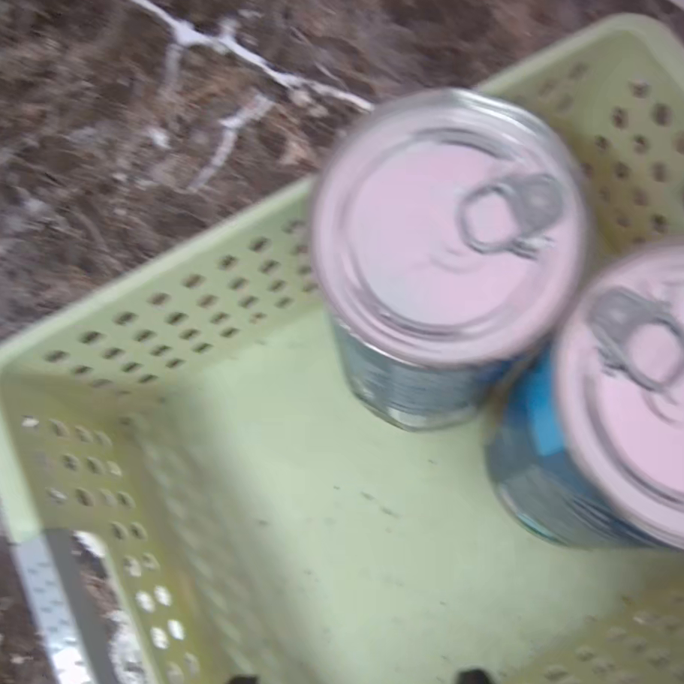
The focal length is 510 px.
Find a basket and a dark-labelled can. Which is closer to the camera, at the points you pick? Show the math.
Basket: pixel (309, 541), depth: about 24.7 cm
Dark-labelled can: pixel (450, 210), depth: about 14.8 cm
Comparison: 14.8 < 24.7
Answer: dark-labelled can
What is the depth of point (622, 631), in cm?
21.5
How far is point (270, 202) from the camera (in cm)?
19.5
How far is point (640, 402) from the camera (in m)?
0.147
